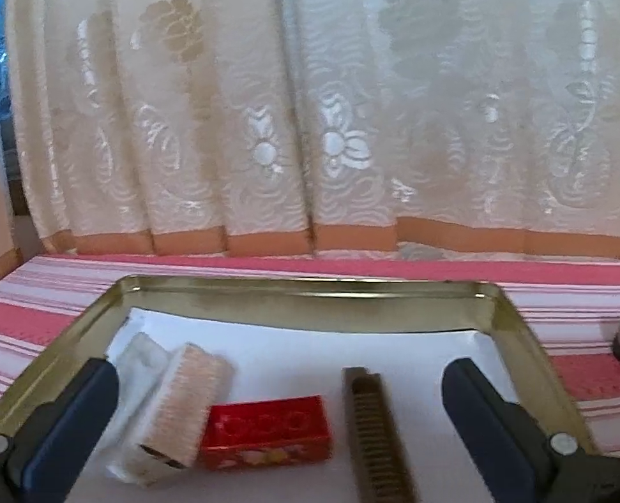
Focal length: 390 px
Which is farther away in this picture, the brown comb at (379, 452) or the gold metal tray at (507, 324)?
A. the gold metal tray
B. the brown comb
A
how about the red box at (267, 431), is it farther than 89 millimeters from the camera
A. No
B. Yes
B
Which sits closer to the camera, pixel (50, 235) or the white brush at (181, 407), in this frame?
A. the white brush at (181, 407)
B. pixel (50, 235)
A
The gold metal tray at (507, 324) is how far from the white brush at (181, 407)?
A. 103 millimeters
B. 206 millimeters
B
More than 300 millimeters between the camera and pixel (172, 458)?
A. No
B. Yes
A
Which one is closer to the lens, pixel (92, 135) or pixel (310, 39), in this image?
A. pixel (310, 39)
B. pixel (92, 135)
A
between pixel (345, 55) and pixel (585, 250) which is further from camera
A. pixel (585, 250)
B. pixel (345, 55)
A
